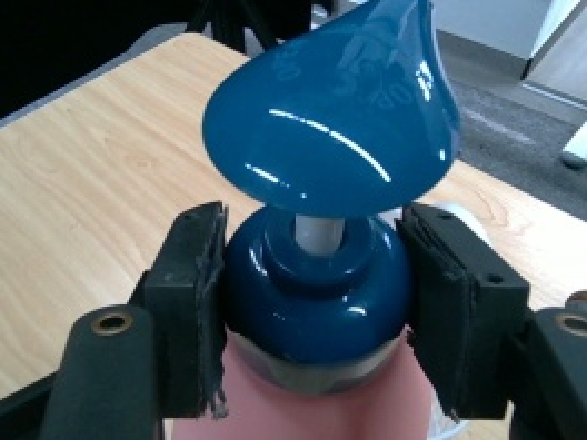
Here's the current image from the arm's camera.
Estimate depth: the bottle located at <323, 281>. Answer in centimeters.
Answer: Seen from the camera, the bottle located at <323, 281> lies at a depth of 7.2 cm.
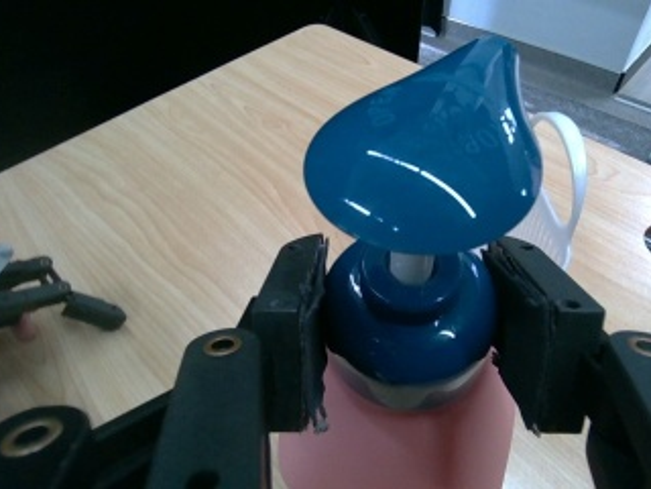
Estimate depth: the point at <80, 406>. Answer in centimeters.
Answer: Seen from the camera, the point at <80, 406> lies at a depth of 32.2 cm.
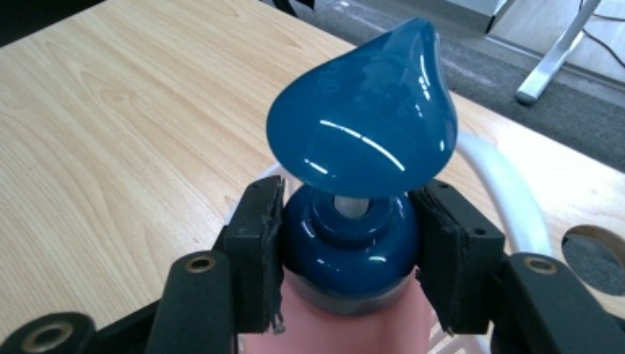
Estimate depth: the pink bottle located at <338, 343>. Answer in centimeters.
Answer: Seen from the camera, the pink bottle located at <338, 343> lies at a depth of 8.4 cm.
